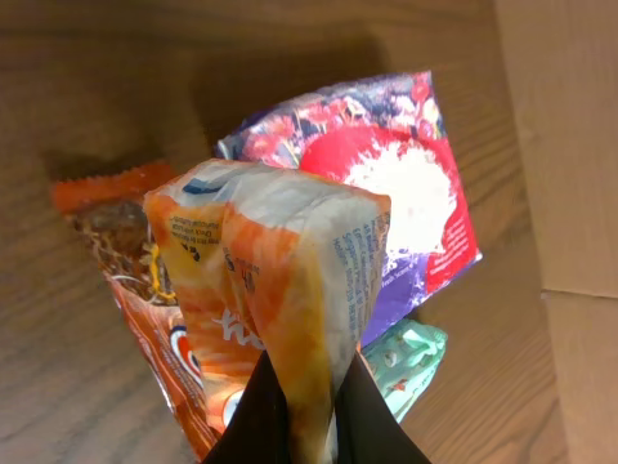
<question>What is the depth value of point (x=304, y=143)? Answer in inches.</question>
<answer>7.0 in</answer>
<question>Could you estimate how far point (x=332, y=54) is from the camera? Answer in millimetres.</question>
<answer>260 mm</answer>
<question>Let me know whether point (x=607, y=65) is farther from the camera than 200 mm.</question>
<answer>yes</answer>
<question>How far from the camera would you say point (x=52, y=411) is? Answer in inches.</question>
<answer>6.9 in</answer>
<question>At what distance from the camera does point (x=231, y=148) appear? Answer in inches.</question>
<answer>6.7 in</answer>
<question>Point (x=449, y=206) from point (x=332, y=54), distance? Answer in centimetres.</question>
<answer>11.9 cm</answer>
